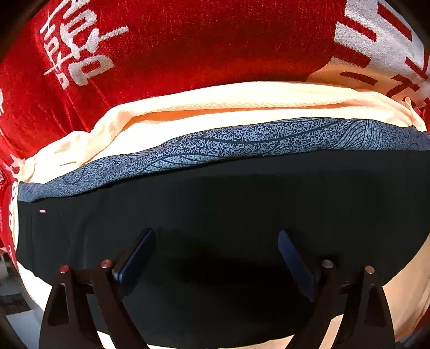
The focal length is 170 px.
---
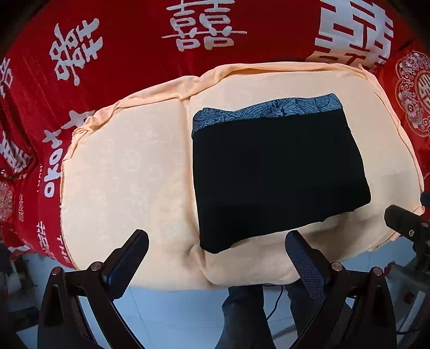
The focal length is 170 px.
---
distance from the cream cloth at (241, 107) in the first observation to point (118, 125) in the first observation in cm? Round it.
15 centimeters

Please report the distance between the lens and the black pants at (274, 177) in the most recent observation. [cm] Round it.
21 centimeters

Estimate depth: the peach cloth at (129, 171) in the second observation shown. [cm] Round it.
33 centimeters

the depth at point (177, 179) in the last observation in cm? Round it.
32 centimeters

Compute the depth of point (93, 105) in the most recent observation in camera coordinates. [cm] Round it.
35 centimeters

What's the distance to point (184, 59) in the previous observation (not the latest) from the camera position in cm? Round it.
15 centimeters

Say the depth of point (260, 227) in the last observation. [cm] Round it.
21 centimeters

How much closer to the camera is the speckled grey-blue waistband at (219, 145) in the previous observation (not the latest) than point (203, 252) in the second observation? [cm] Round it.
15 centimeters

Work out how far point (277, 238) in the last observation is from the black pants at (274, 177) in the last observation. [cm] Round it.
12 centimeters

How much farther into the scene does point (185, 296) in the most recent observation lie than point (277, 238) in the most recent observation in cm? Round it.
47 centimeters

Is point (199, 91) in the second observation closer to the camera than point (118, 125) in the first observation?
no

